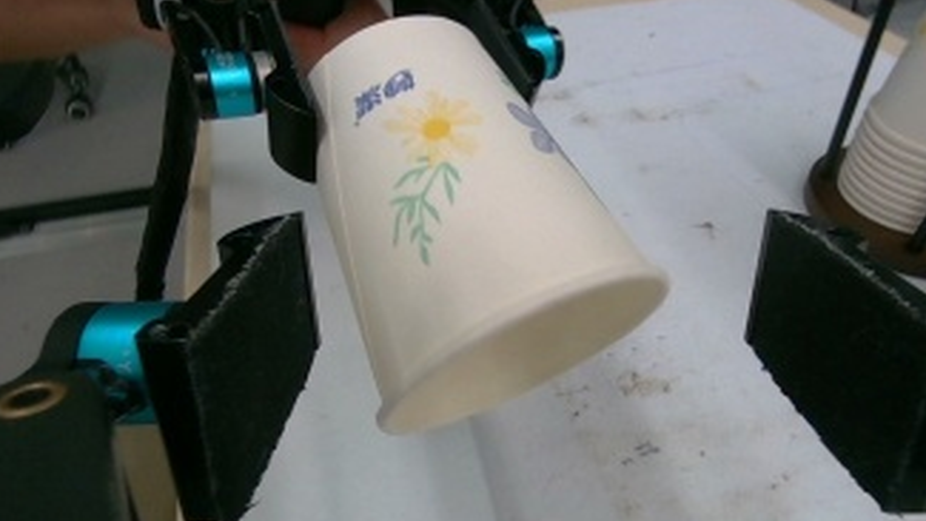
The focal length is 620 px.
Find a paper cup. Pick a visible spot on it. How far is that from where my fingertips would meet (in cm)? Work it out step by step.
Where the fingertips would meet: pixel (532, 320), depth ≈ 11.2 cm
Paper cup: pixel (502, 280), depth ≈ 10.8 cm
Ahead = object depth - fingertip depth = 10.8 - 11.2 = -0.4 cm
Right of the fingertips ≈ -0.5 cm
Down from the fingertips ≈ -0.7 cm
Distance = sqrt(ahead^2 + right^2 + down^2) = sqrt((-0.4)^2 + (-0.5)^2 + (-0.7)^2) = 0.9 cm
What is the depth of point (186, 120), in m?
0.324
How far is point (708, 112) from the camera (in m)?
0.418
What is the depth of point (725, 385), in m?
0.258
